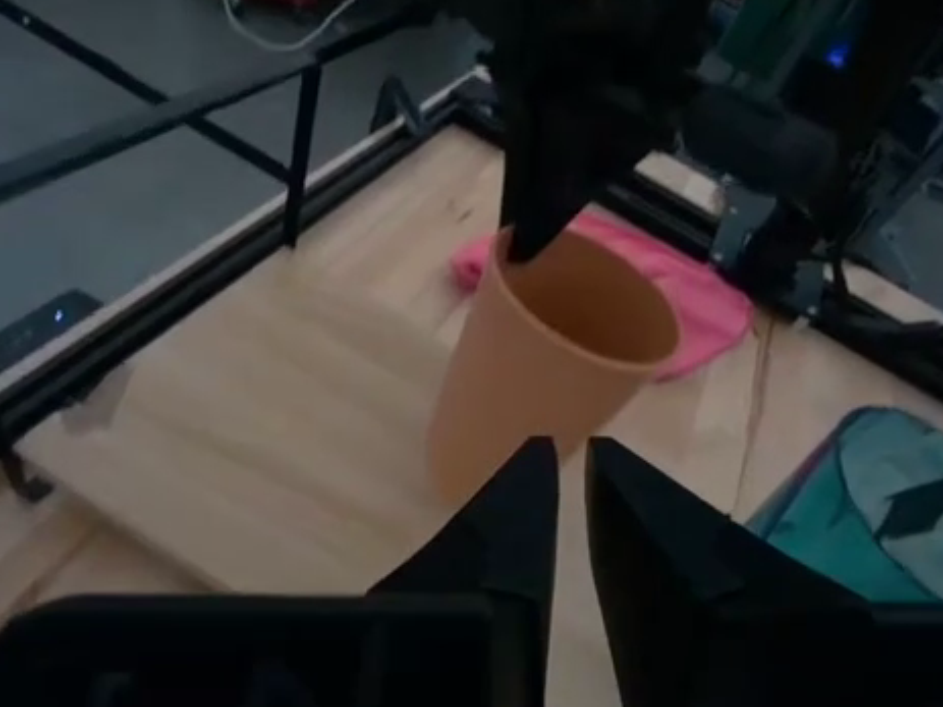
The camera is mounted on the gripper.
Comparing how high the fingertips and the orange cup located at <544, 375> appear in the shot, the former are lower.
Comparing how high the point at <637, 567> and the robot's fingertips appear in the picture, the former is lower.
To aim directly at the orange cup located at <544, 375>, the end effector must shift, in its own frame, down.
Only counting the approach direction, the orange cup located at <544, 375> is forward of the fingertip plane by 135 mm.
